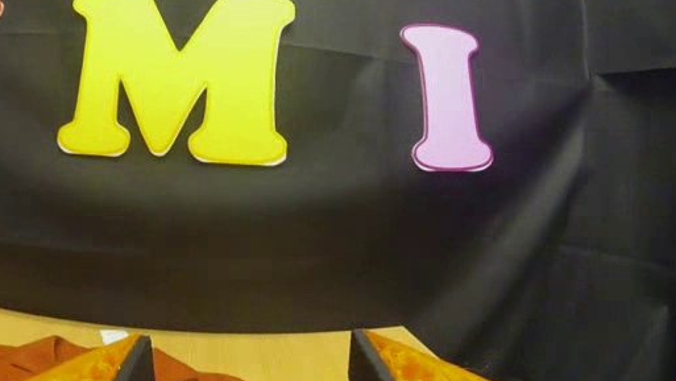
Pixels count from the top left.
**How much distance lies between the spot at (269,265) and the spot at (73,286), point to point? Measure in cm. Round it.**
36

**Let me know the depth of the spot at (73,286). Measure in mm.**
620

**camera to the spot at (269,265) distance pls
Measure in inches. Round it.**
29

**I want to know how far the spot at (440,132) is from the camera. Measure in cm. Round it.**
76

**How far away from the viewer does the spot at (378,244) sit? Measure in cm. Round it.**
78

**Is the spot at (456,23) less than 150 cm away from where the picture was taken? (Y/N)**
Y

